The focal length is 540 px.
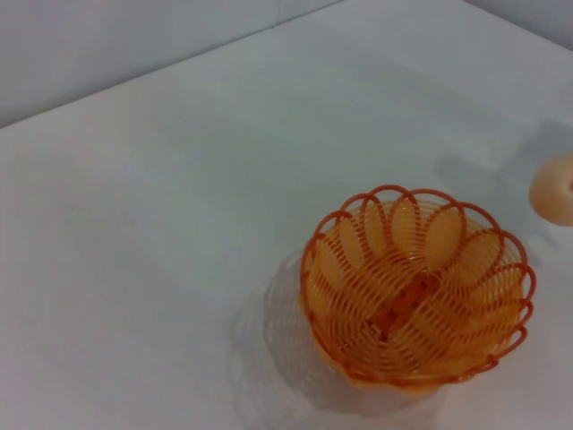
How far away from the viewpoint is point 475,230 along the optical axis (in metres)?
0.44

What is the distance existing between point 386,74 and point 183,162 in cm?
25.8

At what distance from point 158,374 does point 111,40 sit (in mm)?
323

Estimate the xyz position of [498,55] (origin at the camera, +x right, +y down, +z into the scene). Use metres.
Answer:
(0.273, -0.204, 0.691)

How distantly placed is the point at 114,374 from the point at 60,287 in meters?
0.08

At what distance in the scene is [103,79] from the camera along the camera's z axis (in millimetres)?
535

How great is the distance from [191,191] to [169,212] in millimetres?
30

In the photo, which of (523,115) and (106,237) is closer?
(106,237)

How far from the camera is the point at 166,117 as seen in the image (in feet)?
1.72

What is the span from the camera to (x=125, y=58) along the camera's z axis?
539 millimetres

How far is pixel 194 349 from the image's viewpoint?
0.36m

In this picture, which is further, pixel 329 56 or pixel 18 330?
pixel 329 56

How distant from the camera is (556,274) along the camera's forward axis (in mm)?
448

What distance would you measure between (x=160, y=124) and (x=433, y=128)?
0.27 metres

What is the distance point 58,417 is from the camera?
321 mm

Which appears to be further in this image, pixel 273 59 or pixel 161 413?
pixel 273 59

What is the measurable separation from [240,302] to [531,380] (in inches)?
8.12

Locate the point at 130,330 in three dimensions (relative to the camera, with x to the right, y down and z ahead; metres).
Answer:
(-0.101, 0.076, 0.368)

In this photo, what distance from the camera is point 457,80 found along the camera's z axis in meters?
0.62

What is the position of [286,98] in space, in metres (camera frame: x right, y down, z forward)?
(0.006, -0.123, 0.563)

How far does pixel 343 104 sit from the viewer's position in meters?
0.56
